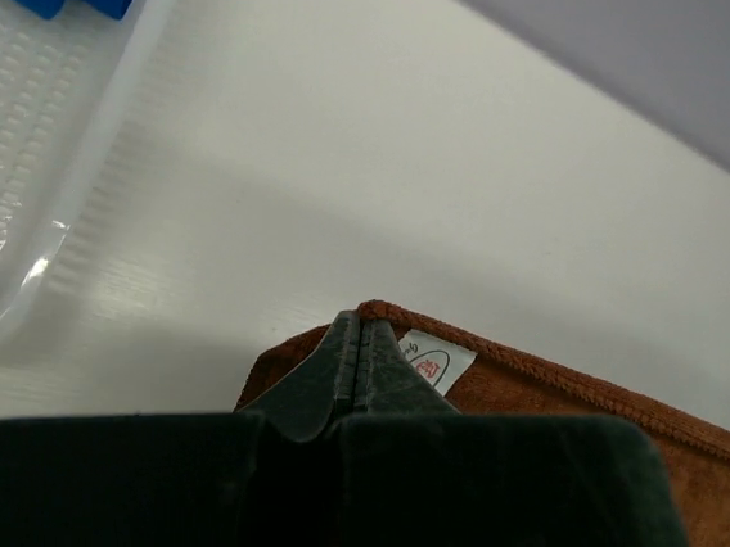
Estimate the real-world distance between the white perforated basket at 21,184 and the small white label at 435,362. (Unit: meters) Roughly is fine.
approx. 0.32 meters
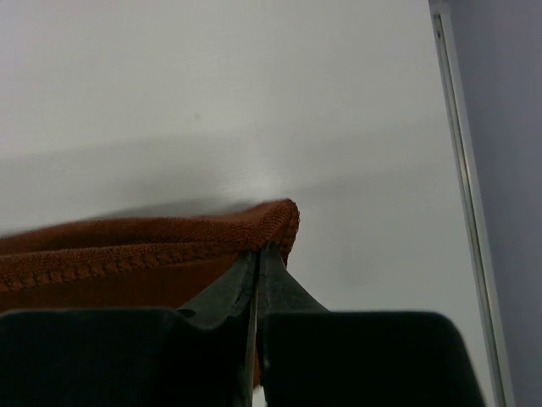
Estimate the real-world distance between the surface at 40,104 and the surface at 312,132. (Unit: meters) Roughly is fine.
approx. 0.20 meters
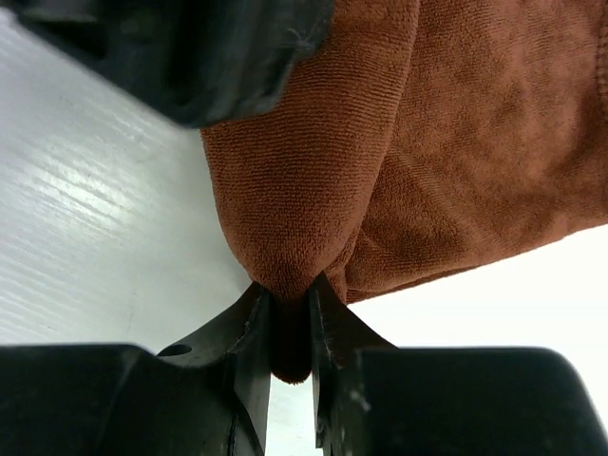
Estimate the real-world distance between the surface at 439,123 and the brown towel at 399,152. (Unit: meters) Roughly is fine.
approx. 0.02 meters
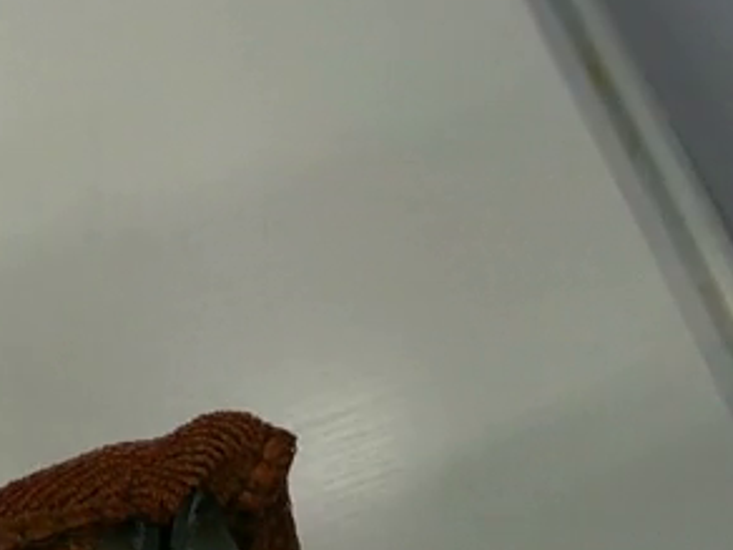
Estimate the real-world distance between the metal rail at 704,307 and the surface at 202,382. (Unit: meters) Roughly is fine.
approx. 0.20 meters
